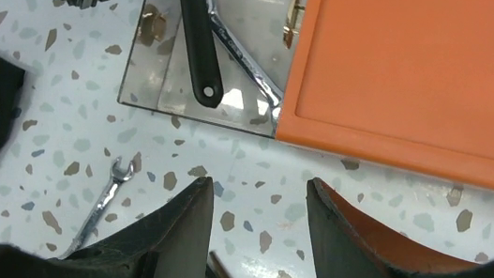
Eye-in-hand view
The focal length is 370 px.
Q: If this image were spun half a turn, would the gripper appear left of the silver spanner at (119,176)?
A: yes
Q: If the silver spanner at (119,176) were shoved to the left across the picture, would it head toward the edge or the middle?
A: the edge
